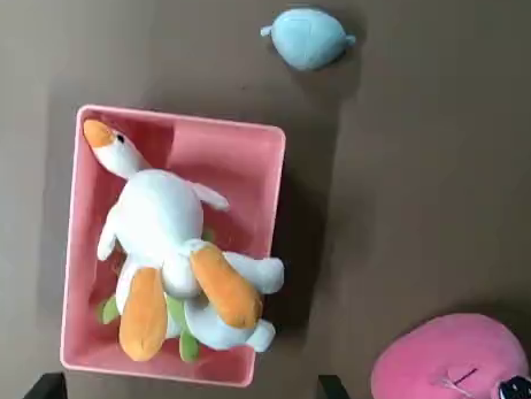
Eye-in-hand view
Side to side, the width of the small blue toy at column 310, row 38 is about 0.072m.
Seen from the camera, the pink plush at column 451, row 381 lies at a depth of 0.532m.
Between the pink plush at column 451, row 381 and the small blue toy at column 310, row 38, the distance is 0.444m.
